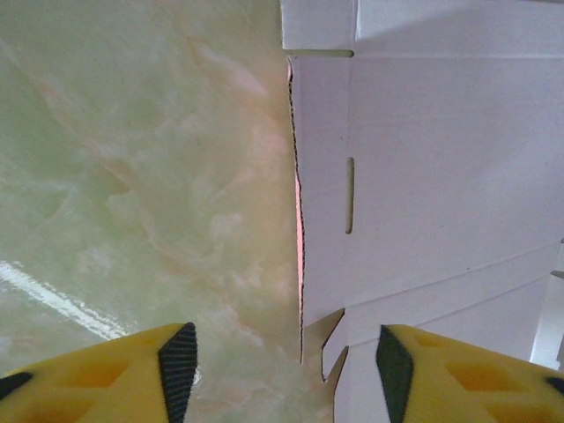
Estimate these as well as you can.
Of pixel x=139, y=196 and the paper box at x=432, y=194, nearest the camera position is pixel x=139, y=196.
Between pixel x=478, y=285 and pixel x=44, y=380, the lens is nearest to pixel x=44, y=380.
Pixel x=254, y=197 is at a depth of 153 mm.
